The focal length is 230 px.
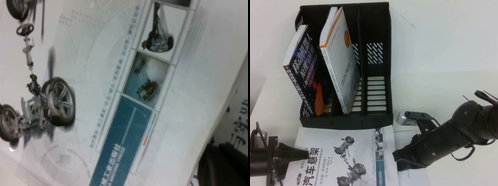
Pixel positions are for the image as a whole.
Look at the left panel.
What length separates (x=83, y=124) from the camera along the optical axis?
14.2 cm

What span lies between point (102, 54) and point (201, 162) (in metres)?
0.076

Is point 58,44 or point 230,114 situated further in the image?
point 58,44

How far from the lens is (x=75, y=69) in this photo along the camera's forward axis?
0.140m

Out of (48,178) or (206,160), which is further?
(48,178)

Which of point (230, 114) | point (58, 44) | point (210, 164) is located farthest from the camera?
point (58, 44)

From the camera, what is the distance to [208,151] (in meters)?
0.106

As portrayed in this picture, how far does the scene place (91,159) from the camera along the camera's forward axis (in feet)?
0.464

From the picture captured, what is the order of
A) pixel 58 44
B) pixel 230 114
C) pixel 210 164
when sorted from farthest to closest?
pixel 58 44
pixel 230 114
pixel 210 164

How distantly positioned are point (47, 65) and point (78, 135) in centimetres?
4.8

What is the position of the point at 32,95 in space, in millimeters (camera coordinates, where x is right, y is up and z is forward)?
(-60, 2, 156)

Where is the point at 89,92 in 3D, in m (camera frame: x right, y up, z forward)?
(-0.020, 0.003, 0.137)

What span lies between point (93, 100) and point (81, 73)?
17 mm

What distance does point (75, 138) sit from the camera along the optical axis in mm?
146

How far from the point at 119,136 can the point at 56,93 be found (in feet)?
0.164

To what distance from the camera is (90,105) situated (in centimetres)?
13.8

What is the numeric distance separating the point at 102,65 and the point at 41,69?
0.045 m

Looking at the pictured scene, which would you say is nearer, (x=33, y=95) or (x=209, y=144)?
(x=209, y=144)

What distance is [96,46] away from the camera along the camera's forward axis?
132 mm

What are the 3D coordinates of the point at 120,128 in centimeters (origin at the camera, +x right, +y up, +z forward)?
(-0.1, -1.7, 13.0)

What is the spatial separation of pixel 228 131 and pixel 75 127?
8.6cm

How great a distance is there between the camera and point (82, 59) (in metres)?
0.137

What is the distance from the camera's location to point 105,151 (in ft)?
0.447
